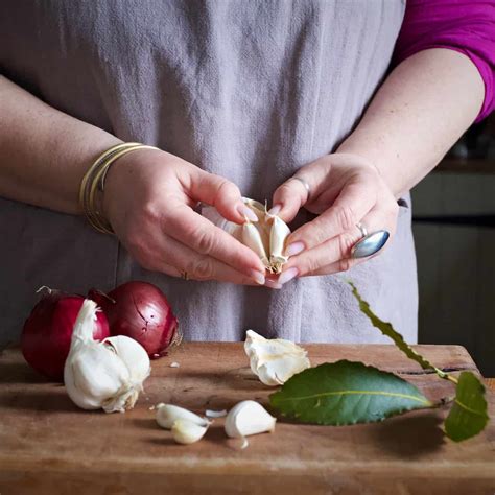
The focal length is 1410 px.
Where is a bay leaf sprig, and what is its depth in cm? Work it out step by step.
Location: (376, 391)
Edges: (272, 395), (485, 399)
Apparent size = sqrt((485 - 272)**2 + (399 - 395)**2) = 213 px
True size ~ 12.6 cm
Depth = focal length * true size / apparent size = 1410 * 12.6 / 213 = 83.4 cm
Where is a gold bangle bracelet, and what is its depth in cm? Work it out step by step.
Location: (98, 184)
Edges: (88, 221), (119, 144)
Apparent size = sqrt((119 - 88)**2 + (221 - 144)**2) = 83 px
True size ~ 5.7 cm
Depth = focal length * true size / apparent size = 1410 * 5.7 / 83 = 96.8 cm
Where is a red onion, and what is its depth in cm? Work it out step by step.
Location: (54, 332)
Edges: (33, 368), (76, 296)
Apparent size = sqrt((76 - 33)**2 + (368 - 296)**2) = 84 px
True size ~ 5.4 cm
Depth = focal length * true size / apparent size = 1410 * 5.4 / 84 = 90.6 cm
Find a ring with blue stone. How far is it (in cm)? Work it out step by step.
Location: (369, 242)
Edges: (351, 254), (387, 231)
Apparent size = sqrt((387 - 351)**2 + (254 - 231)**2) = 43 px
True size ~ 3.0 cm
Depth = focal length * true size / apparent size = 1410 * 3.0 / 43 = 98.4 cm
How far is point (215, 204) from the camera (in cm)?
95.1
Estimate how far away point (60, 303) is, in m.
0.907
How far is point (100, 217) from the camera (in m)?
0.990
